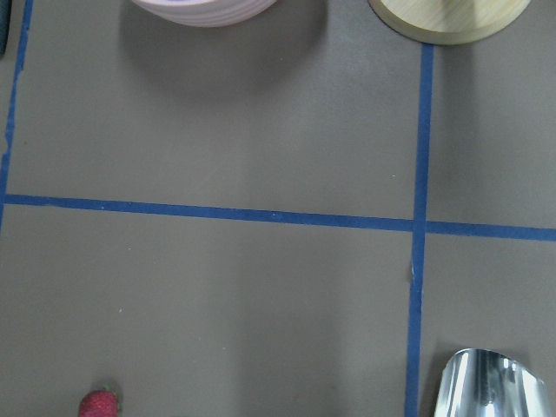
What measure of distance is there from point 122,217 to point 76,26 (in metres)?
0.20

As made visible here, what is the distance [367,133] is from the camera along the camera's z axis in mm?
350

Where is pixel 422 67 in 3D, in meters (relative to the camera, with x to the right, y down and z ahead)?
(0.124, -0.121, 0.348)

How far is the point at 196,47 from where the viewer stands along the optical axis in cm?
38.2

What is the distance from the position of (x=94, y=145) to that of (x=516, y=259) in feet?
1.28

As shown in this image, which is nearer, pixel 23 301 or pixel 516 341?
pixel 516 341

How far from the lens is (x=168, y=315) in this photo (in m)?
0.36

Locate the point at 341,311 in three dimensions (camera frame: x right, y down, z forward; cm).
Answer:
(5.3, 8.8, 34.0)

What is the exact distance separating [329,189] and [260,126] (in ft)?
0.28

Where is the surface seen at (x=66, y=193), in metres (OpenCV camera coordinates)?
(-0.206, -0.013, 0.390)

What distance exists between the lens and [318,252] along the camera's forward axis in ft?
1.14

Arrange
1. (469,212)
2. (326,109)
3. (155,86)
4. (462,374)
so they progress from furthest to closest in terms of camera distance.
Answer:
(155,86), (326,109), (469,212), (462,374)

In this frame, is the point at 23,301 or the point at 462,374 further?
the point at 23,301

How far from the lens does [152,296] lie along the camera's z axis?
0.37 meters

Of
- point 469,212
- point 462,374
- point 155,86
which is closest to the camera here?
point 462,374

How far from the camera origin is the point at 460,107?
1.116 feet

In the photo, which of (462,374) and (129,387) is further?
(129,387)

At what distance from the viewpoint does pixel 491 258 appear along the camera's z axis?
1.069 ft

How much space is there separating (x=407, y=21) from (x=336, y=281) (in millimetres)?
230

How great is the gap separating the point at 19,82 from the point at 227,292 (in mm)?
303

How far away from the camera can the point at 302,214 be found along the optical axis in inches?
13.88

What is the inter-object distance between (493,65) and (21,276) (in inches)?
18.65

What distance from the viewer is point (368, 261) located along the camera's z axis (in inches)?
13.40
